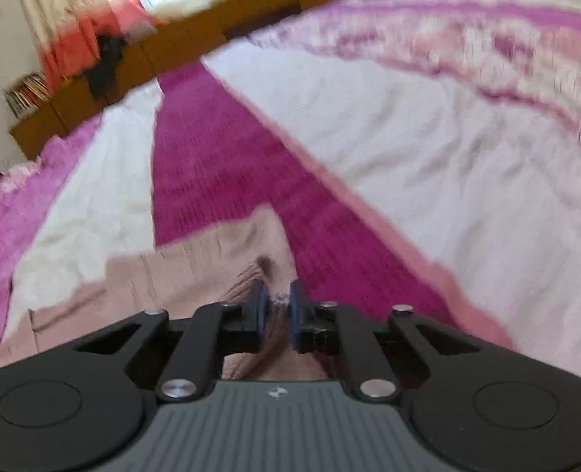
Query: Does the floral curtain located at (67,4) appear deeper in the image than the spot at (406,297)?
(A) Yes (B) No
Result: (A)
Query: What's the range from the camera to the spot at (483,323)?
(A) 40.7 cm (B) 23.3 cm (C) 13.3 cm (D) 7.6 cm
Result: (C)
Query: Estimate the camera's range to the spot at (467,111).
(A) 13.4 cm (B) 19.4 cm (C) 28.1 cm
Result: (C)
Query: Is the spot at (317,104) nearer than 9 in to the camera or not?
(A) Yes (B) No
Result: (B)
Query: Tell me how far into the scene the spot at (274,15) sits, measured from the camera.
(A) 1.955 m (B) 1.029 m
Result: (A)
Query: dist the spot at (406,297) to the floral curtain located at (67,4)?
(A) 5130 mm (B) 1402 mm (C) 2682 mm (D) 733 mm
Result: (C)
